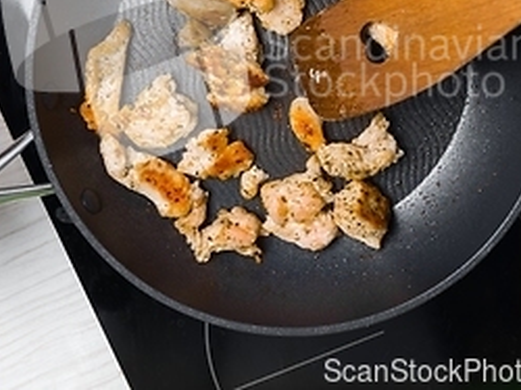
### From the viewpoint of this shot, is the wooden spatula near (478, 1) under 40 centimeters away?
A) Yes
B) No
B)

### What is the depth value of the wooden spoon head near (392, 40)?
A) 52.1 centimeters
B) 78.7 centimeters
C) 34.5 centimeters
B)

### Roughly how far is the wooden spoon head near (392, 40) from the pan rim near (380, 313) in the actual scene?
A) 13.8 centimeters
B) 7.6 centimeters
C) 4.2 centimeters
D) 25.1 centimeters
A)

